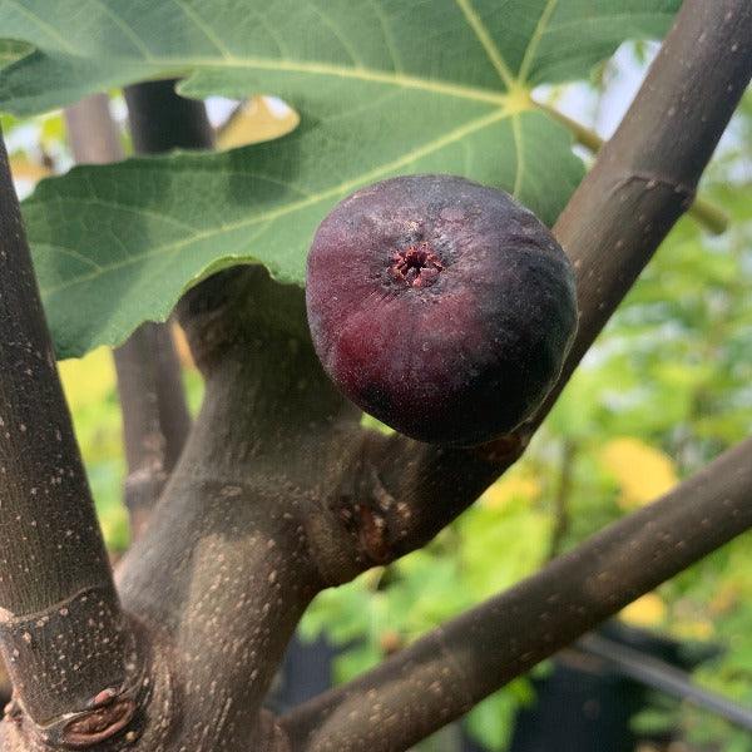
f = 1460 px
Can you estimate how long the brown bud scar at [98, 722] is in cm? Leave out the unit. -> 1.5
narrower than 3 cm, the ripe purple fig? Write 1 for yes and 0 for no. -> 0
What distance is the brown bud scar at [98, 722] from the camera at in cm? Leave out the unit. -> 26.9
